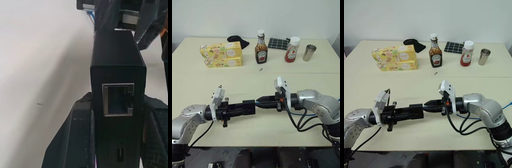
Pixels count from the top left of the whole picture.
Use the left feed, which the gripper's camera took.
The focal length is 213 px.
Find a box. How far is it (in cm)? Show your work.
Location: (116, 82)
Edge pixels: (91, 104), (143, 104)
Apparent size = 143 − 91 = 52 px
Real size ≈ 1.9 cm
Distance = focal length × real size / apparent size = 213 × 1.9 / 52 = 7.8 cm
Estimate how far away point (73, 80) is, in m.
0.270
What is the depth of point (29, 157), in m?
0.169
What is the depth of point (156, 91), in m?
0.341
